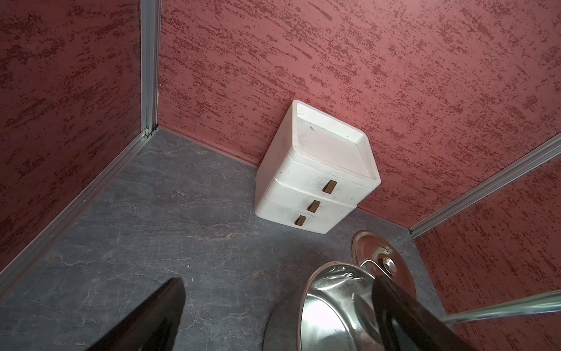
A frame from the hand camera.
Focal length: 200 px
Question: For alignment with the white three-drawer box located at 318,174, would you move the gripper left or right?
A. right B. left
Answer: A.

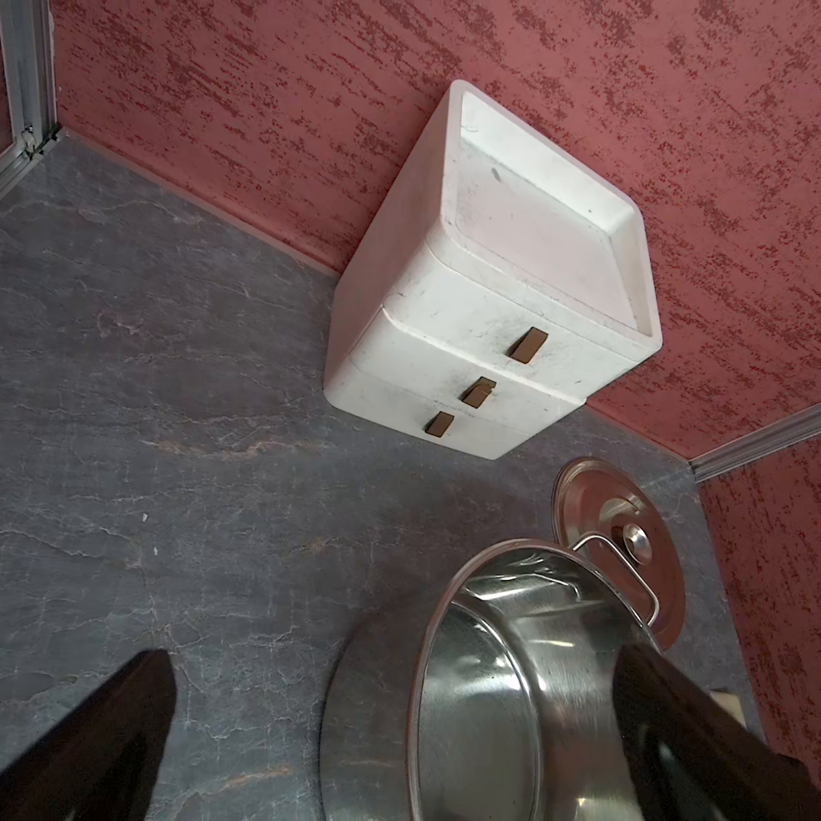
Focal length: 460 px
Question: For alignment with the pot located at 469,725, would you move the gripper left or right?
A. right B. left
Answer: A.

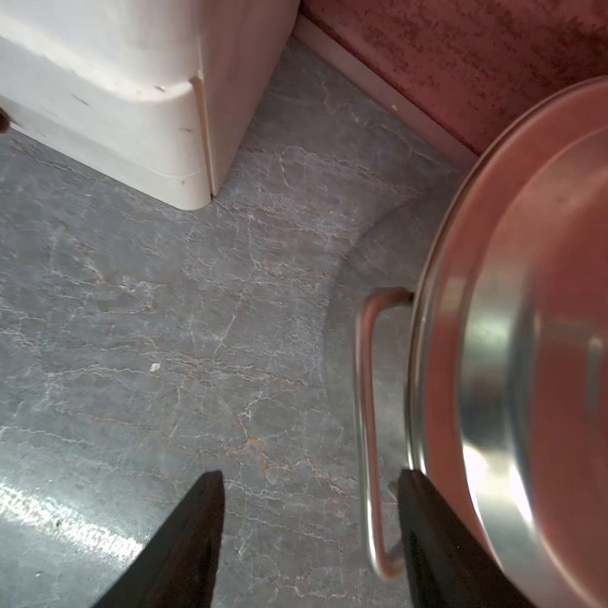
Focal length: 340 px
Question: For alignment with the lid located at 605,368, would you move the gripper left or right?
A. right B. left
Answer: A.

